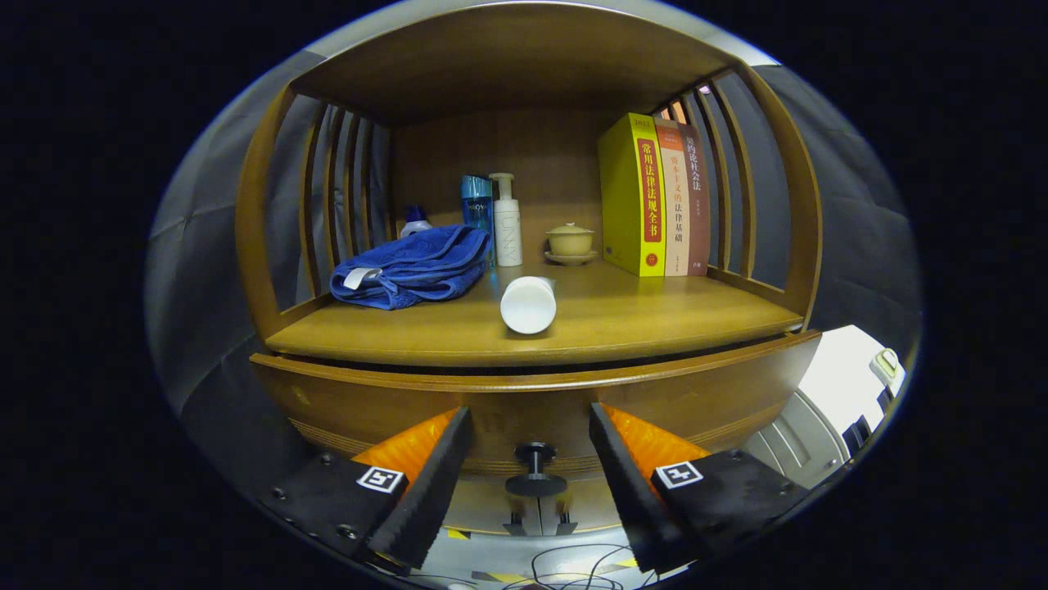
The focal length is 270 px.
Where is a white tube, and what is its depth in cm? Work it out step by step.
Position in the image: (529, 304)
Opposite edges: (499, 306), (556, 306)
Apparent size = 556 - 499 = 57 px
Actual size ≈ 3.8 cm
Depth = focal length × actual size / apparent size = 270 × 3.8 / 57 = 18.0 cm
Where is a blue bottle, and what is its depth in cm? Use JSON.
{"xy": [476, 208], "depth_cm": 41.6}
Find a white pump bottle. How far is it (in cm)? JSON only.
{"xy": [506, 220], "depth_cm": 44.4}
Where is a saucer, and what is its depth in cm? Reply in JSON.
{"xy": [571, 260], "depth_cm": 43.1}
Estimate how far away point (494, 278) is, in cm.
37.5
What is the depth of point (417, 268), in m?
0.263
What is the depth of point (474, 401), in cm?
13.4
